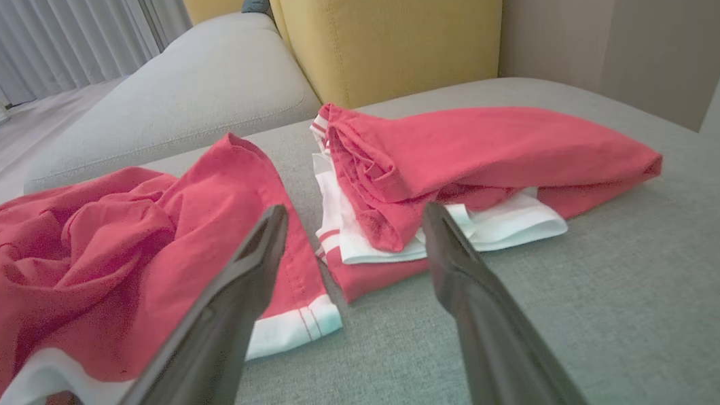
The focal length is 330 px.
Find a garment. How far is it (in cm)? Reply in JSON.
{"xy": [456, 155], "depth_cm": 20.0}
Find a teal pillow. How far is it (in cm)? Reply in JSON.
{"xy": [257, 5], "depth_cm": 212.3}
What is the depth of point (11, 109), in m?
3.079
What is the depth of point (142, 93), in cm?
73.5
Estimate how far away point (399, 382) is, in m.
0.149
